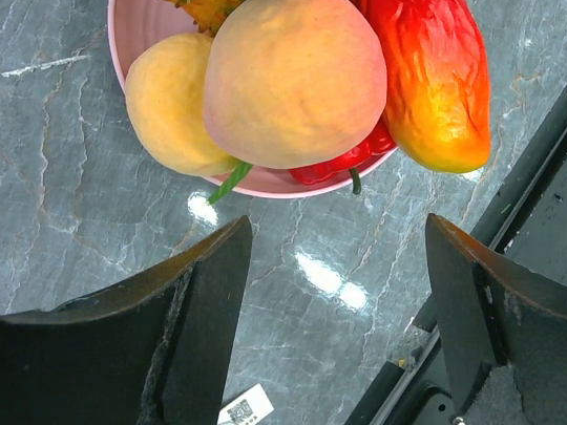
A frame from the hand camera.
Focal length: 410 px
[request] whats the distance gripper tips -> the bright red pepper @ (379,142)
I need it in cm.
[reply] 8.8
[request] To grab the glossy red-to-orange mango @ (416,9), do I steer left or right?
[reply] right
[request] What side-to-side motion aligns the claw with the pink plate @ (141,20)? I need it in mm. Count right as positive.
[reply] -118
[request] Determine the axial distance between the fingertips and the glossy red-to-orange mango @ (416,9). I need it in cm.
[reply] 8.4
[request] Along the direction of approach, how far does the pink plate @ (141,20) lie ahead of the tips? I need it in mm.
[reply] 146
